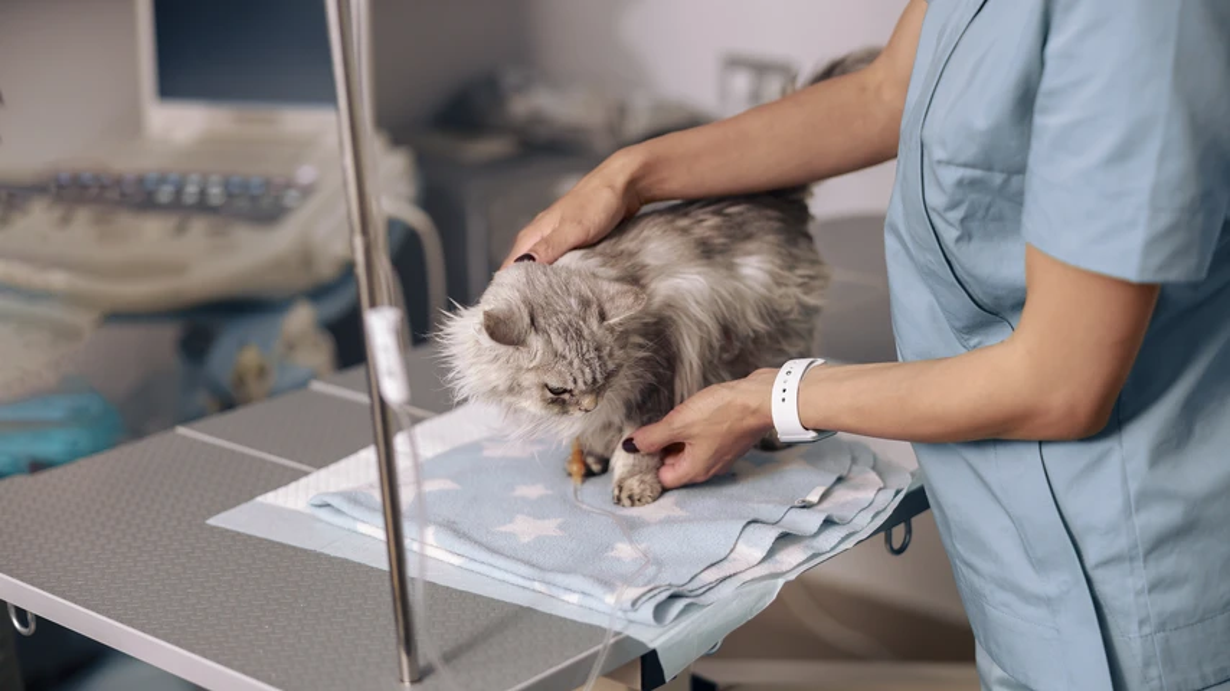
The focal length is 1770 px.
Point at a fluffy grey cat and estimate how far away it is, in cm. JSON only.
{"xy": [641, 321], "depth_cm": 129.7}
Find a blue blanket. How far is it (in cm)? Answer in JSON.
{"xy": [640, 542], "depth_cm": 122.4}
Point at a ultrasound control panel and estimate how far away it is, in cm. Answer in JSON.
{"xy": [170, 193], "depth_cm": 206.5}
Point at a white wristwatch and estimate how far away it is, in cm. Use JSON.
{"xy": [792, 402], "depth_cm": 117.8}
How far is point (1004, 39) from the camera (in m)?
1.04
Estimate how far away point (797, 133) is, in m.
1.35
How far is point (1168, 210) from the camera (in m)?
1.00
